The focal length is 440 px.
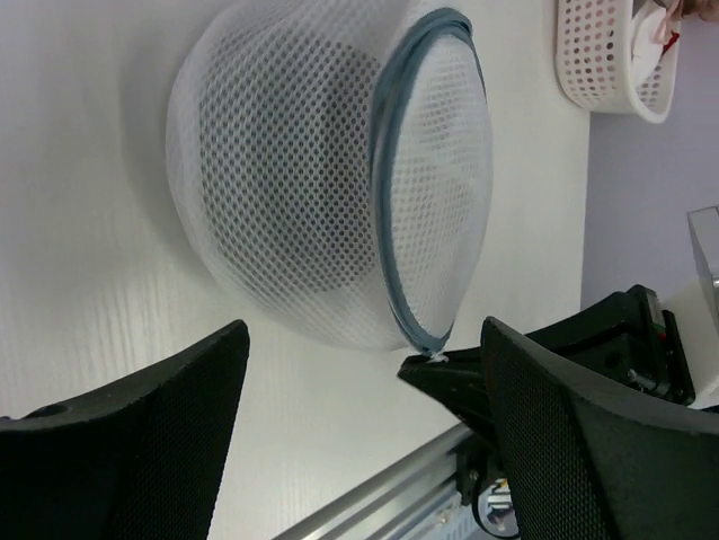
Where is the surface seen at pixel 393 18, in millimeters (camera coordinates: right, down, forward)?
(12, -91, 159)

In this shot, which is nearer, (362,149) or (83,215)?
(362,149)

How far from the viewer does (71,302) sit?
204 mm

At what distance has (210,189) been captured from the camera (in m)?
0.172

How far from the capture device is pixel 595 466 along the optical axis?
0.072 meters

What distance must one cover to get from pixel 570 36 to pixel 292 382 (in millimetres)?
488

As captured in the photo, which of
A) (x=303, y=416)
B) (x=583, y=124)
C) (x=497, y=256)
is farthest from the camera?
(x=583, y=124)

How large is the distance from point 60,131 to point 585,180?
2.106 ft

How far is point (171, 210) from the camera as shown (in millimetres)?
232

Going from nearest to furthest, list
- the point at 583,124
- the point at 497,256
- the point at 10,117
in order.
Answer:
the point at 10,117 < the point at 497,256 < the point at 583,124

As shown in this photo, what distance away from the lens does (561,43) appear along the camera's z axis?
507 mm

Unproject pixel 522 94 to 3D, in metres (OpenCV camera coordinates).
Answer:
(0.179, -0.193, 0.480)

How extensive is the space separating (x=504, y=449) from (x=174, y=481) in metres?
0.085

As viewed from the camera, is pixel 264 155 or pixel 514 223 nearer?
pixel 264 155

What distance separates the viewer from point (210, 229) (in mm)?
177

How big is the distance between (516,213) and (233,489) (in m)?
0.394

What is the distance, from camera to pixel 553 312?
59.8 cm

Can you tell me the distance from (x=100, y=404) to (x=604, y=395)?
9.3 cm

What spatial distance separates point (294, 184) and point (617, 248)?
2.196 feet

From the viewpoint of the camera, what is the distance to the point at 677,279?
63.1cm

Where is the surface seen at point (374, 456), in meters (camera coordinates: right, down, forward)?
(0.013, 0.155, 0.366)

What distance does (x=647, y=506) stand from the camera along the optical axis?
61 mm

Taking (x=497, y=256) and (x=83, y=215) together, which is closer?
(x=83, y=215)
